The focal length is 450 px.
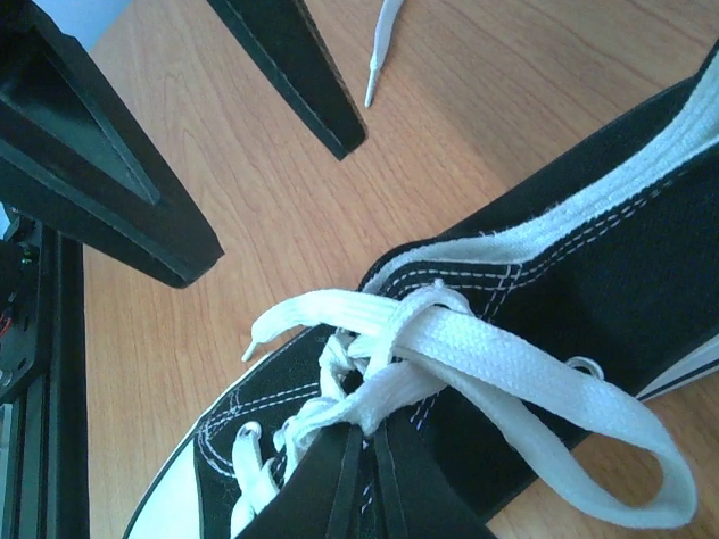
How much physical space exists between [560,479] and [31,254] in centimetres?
41.3

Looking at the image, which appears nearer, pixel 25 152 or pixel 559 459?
pixel 25 152

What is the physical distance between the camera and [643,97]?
14.4cm

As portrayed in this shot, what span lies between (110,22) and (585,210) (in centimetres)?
59.7

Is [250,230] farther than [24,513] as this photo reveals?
No

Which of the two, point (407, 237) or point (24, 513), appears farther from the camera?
point (24, 513)

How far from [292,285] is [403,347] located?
12.6 centimetres

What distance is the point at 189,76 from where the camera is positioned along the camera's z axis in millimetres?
338

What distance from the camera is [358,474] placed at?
6.8 centimetres

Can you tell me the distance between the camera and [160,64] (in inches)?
14.84

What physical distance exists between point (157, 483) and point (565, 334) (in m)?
0.146

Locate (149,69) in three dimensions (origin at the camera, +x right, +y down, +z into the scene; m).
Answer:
(-0.184, -0.175, 0.388)

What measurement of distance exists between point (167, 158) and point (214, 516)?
251mm

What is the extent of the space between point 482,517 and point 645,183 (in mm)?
85

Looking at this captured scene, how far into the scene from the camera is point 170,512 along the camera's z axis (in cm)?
14.5

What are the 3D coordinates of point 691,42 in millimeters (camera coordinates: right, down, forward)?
(107, -73, 141)

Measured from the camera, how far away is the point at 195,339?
229mm

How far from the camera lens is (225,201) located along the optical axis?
0.834ft

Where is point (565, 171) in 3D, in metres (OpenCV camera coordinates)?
(0.054, -0.026, 0.115)

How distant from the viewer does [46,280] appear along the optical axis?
342 mm

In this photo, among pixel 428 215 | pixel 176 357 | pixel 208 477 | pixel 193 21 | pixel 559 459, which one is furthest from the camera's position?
pixel 193 21

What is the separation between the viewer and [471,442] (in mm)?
104

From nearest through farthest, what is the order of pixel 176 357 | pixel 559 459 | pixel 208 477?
1. pixel 559 459
2. pixel 208 477
3. pixel 176 357
